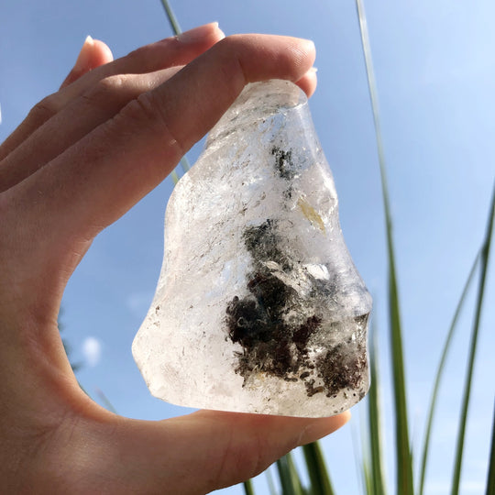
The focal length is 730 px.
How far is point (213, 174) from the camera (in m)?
0.185
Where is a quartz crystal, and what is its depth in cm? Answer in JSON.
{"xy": [258, 273], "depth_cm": 17.0}
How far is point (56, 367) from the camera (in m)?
0.161
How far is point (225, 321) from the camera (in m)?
0.168
